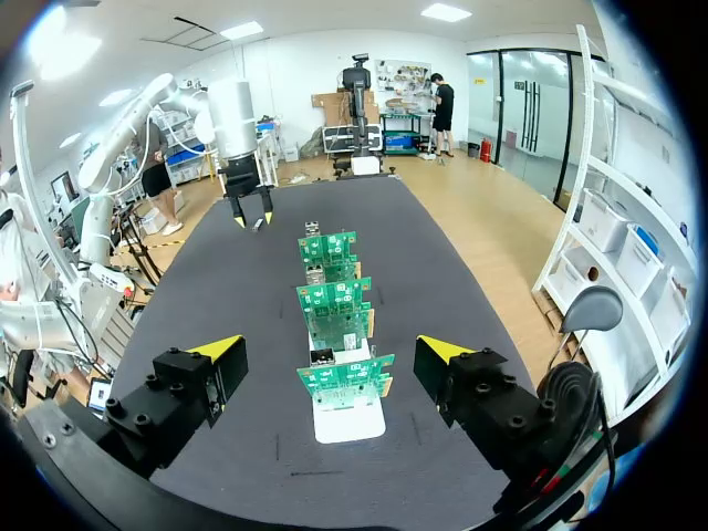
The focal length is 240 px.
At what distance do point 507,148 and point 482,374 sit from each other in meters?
4.529

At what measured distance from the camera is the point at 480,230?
68.43 inches

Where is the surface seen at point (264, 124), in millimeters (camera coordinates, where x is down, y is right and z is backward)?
(-1685, -938, -2481)

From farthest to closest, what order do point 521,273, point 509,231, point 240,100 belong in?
1. point 509,231
2. point 521,273
3. point 240,100

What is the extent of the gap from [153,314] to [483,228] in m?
2.200

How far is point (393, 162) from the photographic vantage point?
129.55 inches

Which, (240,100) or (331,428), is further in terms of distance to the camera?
(240,100)

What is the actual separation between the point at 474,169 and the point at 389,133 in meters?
1.483

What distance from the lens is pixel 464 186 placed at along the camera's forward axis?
244.9 cm

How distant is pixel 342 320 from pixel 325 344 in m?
0.047

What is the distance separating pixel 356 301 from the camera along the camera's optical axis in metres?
0.215

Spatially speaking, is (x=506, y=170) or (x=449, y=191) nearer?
(x=449, y=191)

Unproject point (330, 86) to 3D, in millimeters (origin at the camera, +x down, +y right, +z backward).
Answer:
(-2728, -151, -2978)

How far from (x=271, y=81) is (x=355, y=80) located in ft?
6.360

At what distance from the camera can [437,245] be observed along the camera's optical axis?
0.462 meters

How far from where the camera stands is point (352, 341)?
259 millimetres

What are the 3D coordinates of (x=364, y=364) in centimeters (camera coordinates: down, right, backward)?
(6.9, 1.6, -14.0)

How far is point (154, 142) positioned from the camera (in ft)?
4.972

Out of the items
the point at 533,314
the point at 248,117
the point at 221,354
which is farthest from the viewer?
the point at 533,314

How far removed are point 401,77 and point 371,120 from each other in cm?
118.1

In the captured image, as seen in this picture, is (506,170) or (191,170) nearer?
(506,170)

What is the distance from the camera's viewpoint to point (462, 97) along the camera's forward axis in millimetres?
3226

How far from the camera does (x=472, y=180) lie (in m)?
2.594
